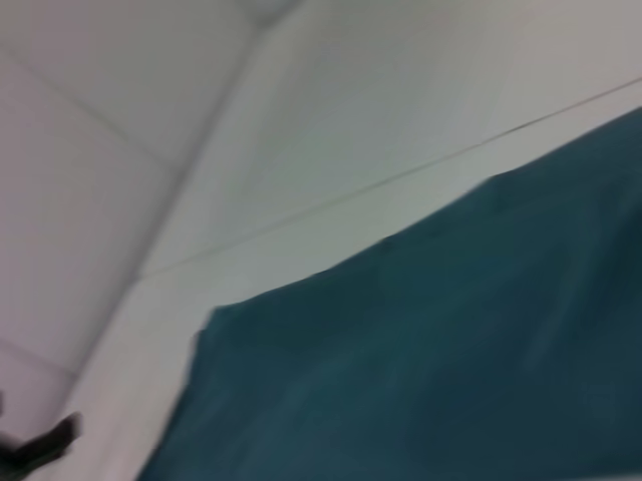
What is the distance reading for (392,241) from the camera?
20.38 inches

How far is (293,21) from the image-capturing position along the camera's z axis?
49.67 inches

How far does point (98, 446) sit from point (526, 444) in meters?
0.597

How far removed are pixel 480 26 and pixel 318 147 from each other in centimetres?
24.8

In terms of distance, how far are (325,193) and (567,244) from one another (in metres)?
0.346

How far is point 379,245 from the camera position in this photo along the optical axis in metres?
0.531

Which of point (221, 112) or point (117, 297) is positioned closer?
point (117, 297)

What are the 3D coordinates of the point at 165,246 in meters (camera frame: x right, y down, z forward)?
(-0.280, 0.005, 1.054)

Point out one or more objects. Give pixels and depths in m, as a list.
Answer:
- shirt (451, 351): 0.394 m

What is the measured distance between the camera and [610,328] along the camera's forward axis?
31.8 centimetres

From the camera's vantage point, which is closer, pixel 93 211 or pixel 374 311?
pixel 374 311

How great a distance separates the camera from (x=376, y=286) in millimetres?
497

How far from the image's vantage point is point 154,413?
687 mm

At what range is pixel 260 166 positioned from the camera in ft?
2.978

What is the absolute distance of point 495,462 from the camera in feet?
1.073

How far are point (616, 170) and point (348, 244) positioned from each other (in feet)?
0.845

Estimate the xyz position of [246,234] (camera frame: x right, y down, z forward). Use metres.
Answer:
(-0.105, -0.010, 0.790)

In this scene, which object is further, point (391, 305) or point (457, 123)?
point (457, 123)
